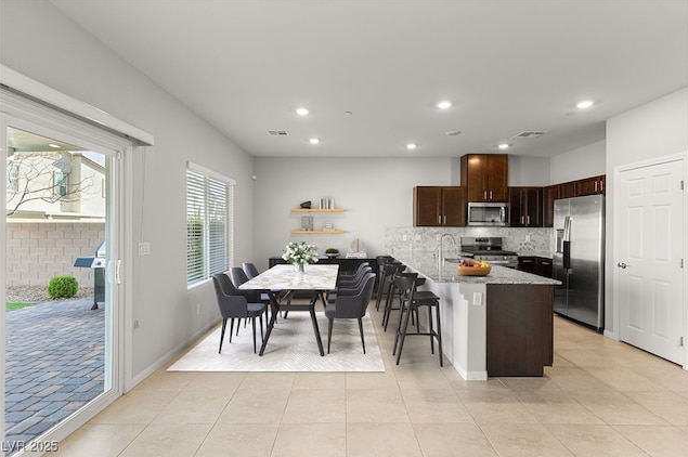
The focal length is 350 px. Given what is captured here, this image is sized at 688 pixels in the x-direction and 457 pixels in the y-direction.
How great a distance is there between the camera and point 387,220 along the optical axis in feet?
22.8

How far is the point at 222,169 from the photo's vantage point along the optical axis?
5254 mm

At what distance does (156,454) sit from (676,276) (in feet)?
15.7

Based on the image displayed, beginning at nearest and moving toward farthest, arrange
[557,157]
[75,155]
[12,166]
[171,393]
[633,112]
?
[12,166], [75,155], [171,393], [633,112], [557,157]

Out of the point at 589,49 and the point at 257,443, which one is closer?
the point at 257,443

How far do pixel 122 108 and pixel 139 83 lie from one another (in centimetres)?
37

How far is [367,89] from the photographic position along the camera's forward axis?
348 centimetres

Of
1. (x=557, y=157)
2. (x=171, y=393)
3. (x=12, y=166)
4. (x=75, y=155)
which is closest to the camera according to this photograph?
(x=12, y=166)

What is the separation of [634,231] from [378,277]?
12.0ft

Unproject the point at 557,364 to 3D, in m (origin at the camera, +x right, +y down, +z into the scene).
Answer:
(2.16, 1.38, 3.59)

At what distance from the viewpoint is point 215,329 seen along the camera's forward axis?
15.5ft

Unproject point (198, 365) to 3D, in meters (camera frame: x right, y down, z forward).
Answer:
(-1.43, 1.35, 3.48)

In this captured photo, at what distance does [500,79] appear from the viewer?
3253 mm

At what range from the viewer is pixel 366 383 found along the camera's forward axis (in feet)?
10.1

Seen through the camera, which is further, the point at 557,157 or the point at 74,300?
the point at 557,157

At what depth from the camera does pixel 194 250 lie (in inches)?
177

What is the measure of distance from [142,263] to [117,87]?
4.87 ft

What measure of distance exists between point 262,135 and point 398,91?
8.11 feet

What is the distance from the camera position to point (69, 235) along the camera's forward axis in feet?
7.96

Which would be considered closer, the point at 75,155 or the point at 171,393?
the point at 75,155

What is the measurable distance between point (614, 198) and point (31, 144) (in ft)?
18.4

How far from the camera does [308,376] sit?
10.7ft

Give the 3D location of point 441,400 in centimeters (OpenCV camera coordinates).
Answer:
(77, 136, 281)
